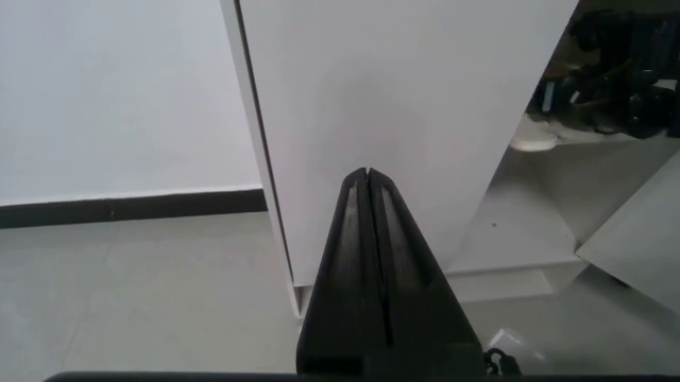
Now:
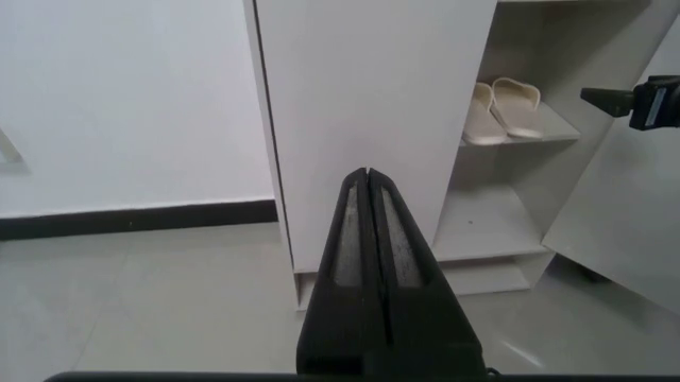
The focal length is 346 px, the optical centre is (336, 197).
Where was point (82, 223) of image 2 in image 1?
[56, 212]
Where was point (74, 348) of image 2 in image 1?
[52, 355]
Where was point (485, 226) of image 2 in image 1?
[511, 231]
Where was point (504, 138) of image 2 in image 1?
[551, 142]
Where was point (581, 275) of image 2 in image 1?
[612, 280]
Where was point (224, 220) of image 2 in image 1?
[215, 210]
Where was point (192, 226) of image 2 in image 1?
[180, 216]
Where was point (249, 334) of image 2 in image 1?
[241, 343]
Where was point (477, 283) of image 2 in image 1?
[495, 289]
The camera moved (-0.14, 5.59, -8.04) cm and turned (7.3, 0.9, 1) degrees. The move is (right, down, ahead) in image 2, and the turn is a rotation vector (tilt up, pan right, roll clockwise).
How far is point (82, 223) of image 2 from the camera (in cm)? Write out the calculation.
Same point in image 1: (56, 212)
Lens distortion: small
Without the rotation = (56, 212) rotated by (-7.3, -0.9, -1) degrees = (43, 262)
Parallax in x = 43 − 82 = -39 px
Pixels from centre = 43 − 336 = -293 px
Depth = (focal length × move right − pixels from centre × move ahead) ÷ parallax = (346 × (-0.14) − (-293) × (-8.04)) ÷ (-39) = (-48.44 − 2355.72) ÷ (-39) = -2404.16 ÷ (-39) = 61.6 cm
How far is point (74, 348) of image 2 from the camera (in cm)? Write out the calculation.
Same point in image 1: (52, 355)
Lens distortion: small
Without the rotation = (52, 355) rotated by (-7.3, -0.9, -1) degrees = (25, 420)
Parallax in y = 420 − 348 = 72 px
Pixels from centre = 420 − 197 = 223 px
Depth = (focal length × move down − pixels from centre × move ahead) ÷ parallax = (346 × 5.59 − 223 × (-8.04)) ÷ 72 = (1934.14 − (-1792.92)) ÷ 72 = 3727.06 ÷ 72 = 51.8 cm
